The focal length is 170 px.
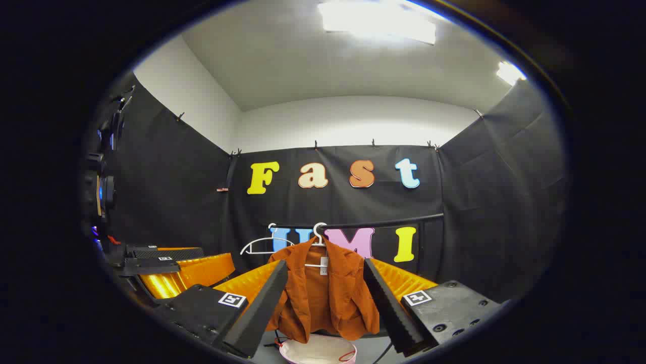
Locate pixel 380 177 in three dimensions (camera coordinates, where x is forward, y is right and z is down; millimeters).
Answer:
(1173, 426, -74)

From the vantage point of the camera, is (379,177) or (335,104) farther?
(335,104)

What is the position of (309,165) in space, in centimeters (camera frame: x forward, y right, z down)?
(127.5, -12.1, -19.2)

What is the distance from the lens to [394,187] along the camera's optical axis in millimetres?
1127

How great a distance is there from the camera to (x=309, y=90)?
2.136 m

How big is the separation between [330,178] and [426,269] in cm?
108.3

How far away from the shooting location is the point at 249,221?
44.94 inches

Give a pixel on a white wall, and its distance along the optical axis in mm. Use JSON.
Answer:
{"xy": [354, 122], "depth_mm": 1941}

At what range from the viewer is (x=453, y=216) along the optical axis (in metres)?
0.887

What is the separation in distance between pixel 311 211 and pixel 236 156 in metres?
0.951

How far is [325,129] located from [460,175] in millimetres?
1629

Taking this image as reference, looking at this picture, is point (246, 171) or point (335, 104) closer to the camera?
point (246, 171)

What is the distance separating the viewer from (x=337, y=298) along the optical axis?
1.459 ft

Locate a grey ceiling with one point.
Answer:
[283, 55]

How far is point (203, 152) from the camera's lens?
1082 mm

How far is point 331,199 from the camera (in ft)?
3.762

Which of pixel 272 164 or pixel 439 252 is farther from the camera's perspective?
pixel 272 164

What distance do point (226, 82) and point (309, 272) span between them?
2958mm

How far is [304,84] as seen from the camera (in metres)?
2.000
